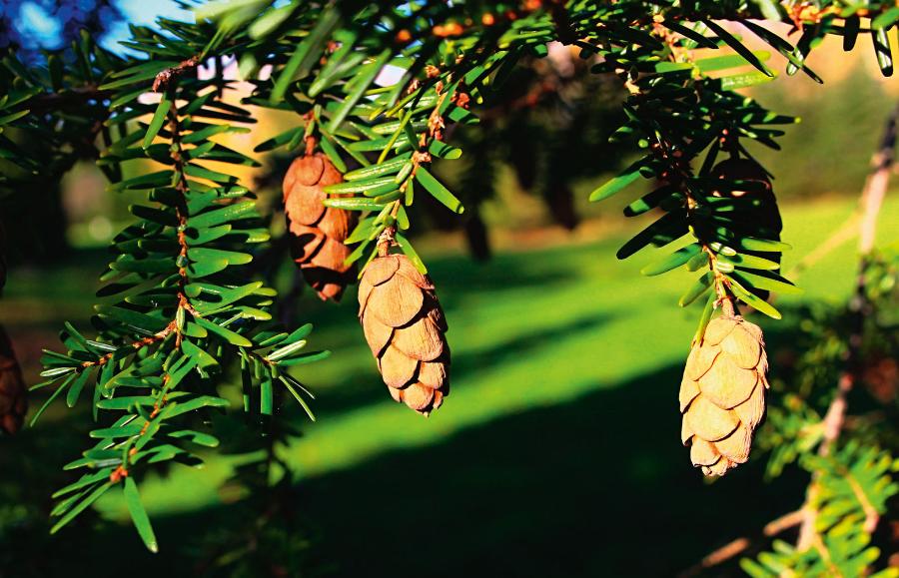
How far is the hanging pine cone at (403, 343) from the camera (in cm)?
26.5
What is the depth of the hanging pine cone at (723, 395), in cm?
26.0
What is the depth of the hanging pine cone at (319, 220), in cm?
28.6
